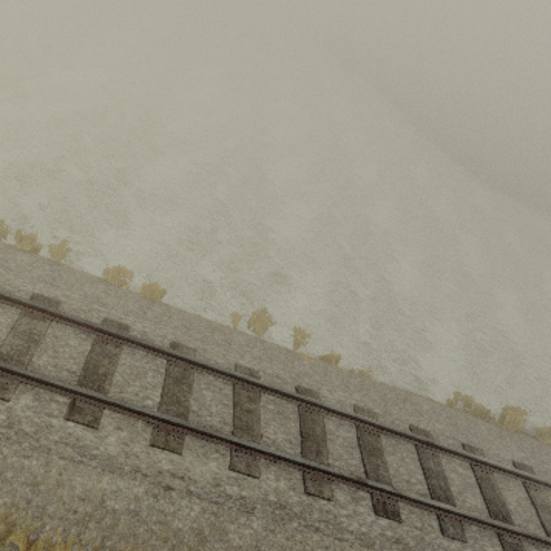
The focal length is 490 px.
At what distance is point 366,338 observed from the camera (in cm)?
1513

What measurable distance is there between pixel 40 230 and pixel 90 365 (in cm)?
534

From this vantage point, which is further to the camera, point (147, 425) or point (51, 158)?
point (51, 158)

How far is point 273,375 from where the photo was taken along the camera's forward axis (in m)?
10.5

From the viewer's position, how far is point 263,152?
23974 millimetres

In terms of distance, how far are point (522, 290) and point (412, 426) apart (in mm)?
15969

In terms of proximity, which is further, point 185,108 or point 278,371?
point 185,108

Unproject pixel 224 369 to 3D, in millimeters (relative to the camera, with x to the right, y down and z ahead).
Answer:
(-1043, 1860, 9606)

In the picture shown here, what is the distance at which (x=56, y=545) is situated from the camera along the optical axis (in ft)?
20.8

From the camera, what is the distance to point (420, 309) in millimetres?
18311

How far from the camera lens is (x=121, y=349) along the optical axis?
8.95m

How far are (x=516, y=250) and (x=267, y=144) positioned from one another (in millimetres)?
15295

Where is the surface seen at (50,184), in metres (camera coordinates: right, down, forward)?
(-6.62, -2.66, 13.83)

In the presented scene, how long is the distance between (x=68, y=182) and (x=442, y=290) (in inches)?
572

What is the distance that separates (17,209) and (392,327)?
11.7 meters

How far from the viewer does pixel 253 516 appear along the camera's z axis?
7.89m

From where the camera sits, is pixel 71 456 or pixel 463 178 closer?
pixel 71 456

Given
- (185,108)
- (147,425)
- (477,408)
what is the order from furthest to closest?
(185,108) > (477,408) > (147,425)

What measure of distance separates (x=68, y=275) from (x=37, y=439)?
13.3ft

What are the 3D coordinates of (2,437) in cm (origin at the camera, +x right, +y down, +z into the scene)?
(-405, 240, 679)

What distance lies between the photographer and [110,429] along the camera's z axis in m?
7.63

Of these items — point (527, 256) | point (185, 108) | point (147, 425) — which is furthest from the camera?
point (527, 256)

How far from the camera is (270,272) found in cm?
1561
